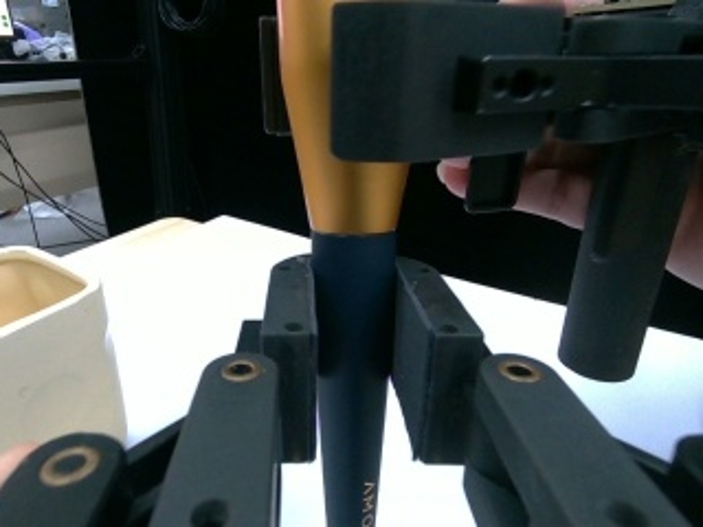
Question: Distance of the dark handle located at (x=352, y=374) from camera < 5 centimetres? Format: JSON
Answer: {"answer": false}

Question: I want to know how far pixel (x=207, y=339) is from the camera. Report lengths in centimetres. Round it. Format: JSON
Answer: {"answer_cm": 37}

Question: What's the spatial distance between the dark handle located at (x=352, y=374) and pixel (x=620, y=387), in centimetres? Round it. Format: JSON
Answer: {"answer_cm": 34}

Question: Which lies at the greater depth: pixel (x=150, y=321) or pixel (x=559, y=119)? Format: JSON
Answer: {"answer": "pixel (x=150, y=321)"}

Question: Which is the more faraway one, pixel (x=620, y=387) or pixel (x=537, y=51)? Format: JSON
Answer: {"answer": "pixel (x=620, y=387)"}

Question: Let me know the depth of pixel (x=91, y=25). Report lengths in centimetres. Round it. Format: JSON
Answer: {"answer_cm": 105}

